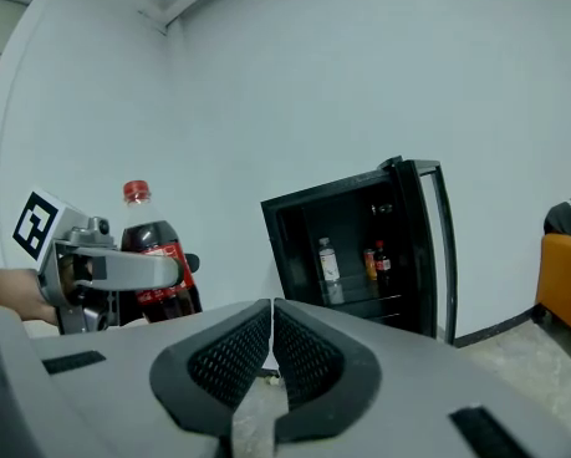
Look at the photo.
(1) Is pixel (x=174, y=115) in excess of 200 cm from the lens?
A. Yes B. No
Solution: B
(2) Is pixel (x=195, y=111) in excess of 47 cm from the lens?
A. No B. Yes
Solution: B
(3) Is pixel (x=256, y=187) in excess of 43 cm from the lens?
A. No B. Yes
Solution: B
